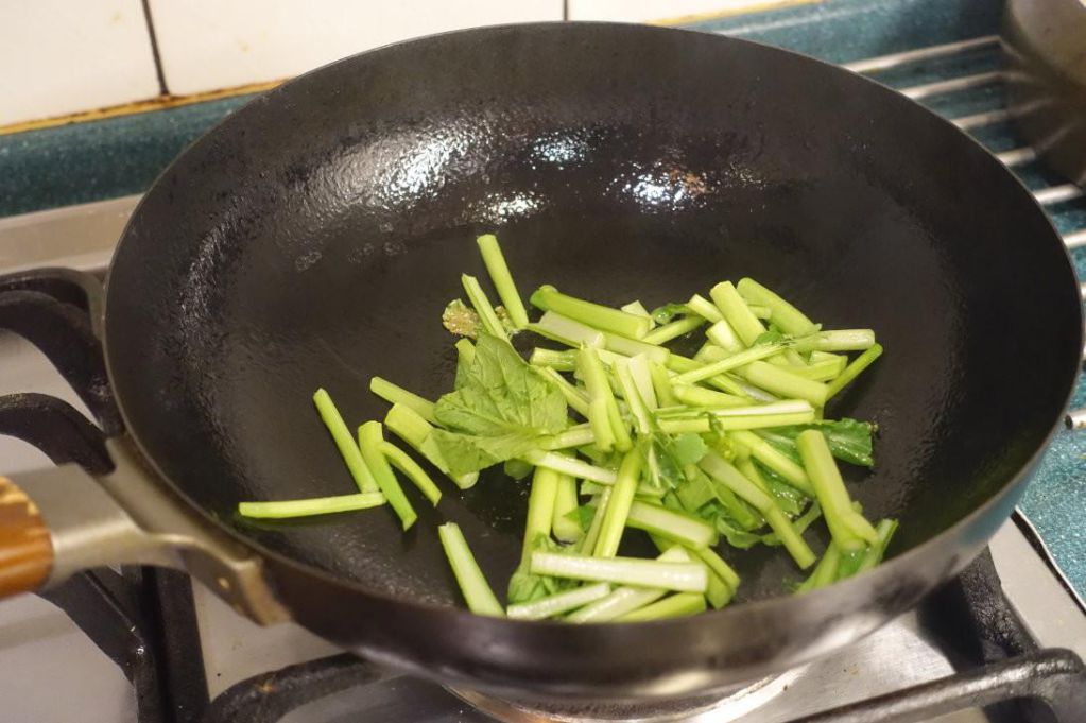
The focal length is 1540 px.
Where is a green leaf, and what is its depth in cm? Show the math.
Pixel: (497, 410)
Opposite edges: (445, 461), (535, 371)
Size in the image = sqrt((535 - 445)**2 + (461 - 371)**2) = 127 px
Actual size ~ 4.8 cm
Depth = focal length * actual size / size in the image = 1540 * 4.8 / 127 = 58.2 cm
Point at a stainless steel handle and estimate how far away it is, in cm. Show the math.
Pixel: (142, 530)
Opposite edges: (14, 476), (288, 613)
Size in the image = sqrt((288 - 14)**2 + (613 - 476)**2) = 306 px
Actual size ~ 9.0 cm
Depth = focal length * actual size / size in the image = 1540 * 9.0 / 306 = 45.3 cm
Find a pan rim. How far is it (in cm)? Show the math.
Pixel: (588, 630)
Opposite edges: (102, 341), (1045, 447)
Size in the image = sqrt((1045 - 102)**2 + (447 - 341)**2) = 949 px
Actual size ~ 27.3 cm
Depth = focal length * actual size / size in the image = 1540 * 27.3 / 949 = 44.3 cm
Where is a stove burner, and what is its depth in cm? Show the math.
Pixel: (639, 710)
Opposite edges: (453, 693), (802, 671)
Size in the image = sqrt((802 - 453)**2 + (693 - 671)**2) = 350 px
Actual size ~ 11.9 cm
Depth = focal length * actual size / size in the image = 1540 * 11.9 / 350 = 52.4 cm
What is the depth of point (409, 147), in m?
0.662
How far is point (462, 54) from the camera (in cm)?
65.6
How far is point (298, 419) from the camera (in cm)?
59.1
